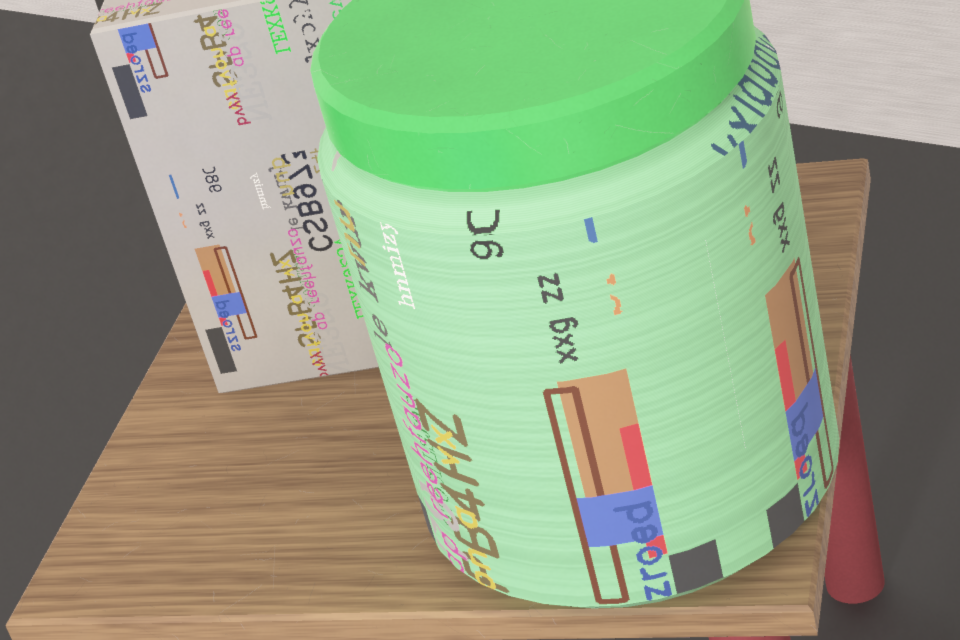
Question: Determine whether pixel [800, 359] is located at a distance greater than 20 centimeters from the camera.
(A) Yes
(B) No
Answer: A

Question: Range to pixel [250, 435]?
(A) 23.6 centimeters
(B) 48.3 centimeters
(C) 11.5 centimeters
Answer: B

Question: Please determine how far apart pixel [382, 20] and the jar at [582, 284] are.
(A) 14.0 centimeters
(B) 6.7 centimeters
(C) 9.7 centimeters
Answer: B

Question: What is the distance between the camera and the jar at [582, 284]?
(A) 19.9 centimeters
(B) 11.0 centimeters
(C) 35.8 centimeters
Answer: C

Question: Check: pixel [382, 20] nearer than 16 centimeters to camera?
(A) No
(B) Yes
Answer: A

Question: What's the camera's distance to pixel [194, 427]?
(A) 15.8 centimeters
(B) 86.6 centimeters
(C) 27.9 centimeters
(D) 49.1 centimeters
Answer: D

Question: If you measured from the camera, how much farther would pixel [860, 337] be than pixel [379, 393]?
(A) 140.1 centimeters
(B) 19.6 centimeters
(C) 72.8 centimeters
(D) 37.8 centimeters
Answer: B

